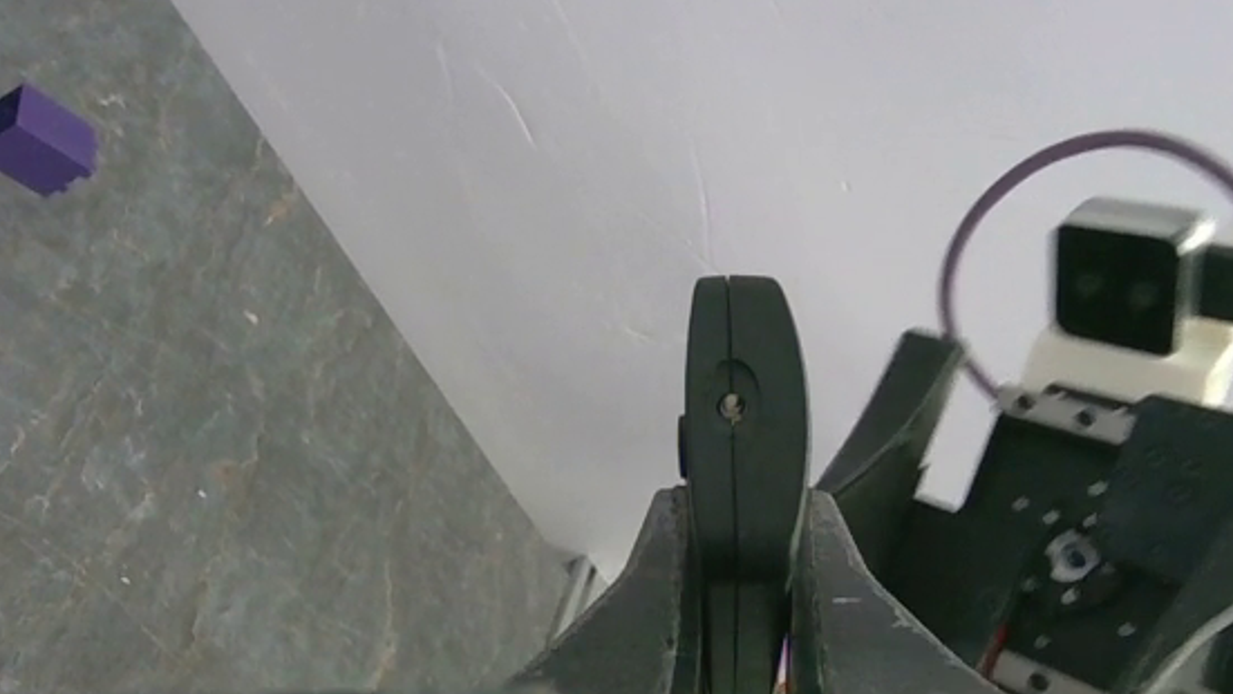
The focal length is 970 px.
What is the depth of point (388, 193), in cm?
76.7
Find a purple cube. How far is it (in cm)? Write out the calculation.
Location: (32, 135)
Edge pixels: (14, 178), (59, 103)
Size in pixels = √((59 - 14)² + (178 - 103)²) = 87 px
True size ≈ 4.4 cm
Distance = focal length × true size / size in pixels = 970 × 4.4 / 87 = 49.1 cm
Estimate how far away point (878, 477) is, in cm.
28.7
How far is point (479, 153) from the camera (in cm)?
75.6
